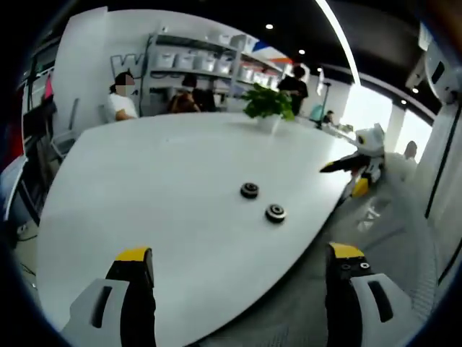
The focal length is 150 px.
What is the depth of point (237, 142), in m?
0.653
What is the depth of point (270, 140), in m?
0.716
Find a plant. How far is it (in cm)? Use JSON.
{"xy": [267, 103], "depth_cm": 83.5}
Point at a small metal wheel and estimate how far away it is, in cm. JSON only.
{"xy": [275, 213], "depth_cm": 29.0}
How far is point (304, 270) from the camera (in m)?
0.203
